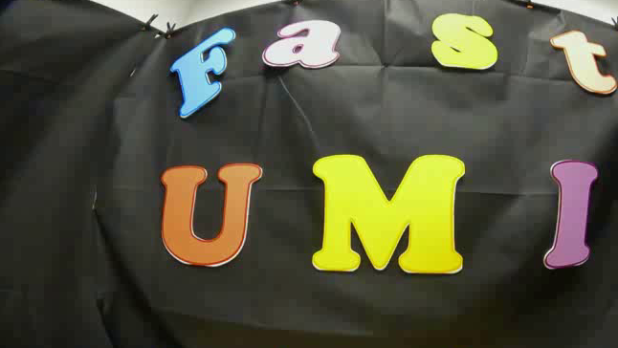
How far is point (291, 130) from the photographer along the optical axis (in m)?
0.75

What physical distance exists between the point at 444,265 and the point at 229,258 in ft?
1.63

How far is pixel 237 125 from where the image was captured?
0.79 metres

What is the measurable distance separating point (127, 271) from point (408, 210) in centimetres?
73.8

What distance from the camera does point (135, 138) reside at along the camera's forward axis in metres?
0.81

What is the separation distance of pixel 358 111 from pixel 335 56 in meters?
0.21

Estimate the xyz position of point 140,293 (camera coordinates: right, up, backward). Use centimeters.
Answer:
(-47.5, -32.1, -67.6)

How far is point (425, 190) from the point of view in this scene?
0.64 metres

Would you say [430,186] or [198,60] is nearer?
[430,186]

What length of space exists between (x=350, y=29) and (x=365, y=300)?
0.82 m

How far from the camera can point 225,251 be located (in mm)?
692

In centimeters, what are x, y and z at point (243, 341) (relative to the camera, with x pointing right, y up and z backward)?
(-18.0, -43.6, -62.0)

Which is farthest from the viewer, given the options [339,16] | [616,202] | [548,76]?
[339,16]

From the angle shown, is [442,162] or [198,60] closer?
[442,162]

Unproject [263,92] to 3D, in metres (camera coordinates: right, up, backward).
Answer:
(-0.129, 0.252, -0.798)

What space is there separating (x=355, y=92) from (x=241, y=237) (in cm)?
47.7

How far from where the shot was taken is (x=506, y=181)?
1.954 ft

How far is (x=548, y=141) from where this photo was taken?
1.916ft

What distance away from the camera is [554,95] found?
0.61 m

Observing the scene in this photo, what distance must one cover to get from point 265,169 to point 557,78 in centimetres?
84.0

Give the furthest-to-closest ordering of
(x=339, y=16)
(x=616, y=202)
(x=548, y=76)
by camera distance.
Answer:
(x=339, y=16), (x=548, y=76), (x=616, y=202)

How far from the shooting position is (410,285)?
58.5 centimetres

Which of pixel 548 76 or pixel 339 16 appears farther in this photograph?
pixel 339 16
